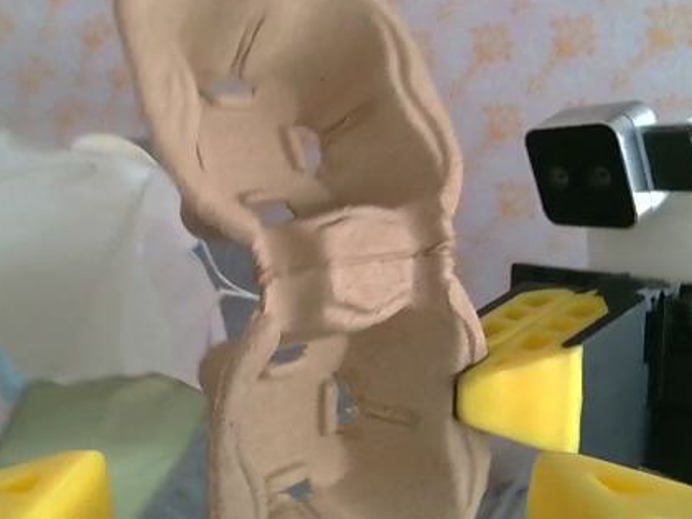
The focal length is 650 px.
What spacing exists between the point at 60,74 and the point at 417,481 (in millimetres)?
763

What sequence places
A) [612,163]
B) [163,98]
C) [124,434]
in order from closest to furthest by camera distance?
1. [163,98]
2. [612,163]
3. [124,434]

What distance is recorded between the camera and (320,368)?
0.703 feet

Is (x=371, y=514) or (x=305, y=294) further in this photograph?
(x=371, y=514)

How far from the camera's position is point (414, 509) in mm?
211

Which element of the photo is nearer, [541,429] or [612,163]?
[541,429]

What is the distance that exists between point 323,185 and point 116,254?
1.005 feet

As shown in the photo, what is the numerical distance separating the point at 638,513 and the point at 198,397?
304 millimetres

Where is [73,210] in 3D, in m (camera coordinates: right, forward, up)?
(-0.202, 0.467, 0.036)

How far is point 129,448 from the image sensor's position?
34.5 centimetres

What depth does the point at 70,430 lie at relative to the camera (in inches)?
12.56

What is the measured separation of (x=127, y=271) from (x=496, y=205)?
491 millimetres

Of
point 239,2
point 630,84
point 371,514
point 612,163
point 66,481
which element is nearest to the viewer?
point 66,481

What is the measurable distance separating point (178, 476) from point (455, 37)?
586 mm

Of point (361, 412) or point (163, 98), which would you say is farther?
point (361, 412)

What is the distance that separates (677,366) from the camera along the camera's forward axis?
229 mm

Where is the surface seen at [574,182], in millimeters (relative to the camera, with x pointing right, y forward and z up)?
(85, 248, 29)

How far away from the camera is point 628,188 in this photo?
0.232m

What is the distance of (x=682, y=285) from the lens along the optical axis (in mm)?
238

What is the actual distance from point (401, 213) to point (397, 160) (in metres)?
0.025

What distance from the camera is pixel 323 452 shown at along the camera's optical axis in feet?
0.716

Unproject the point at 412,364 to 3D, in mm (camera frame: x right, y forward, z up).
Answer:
(21, 211, -34)

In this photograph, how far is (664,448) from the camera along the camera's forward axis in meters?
0.232
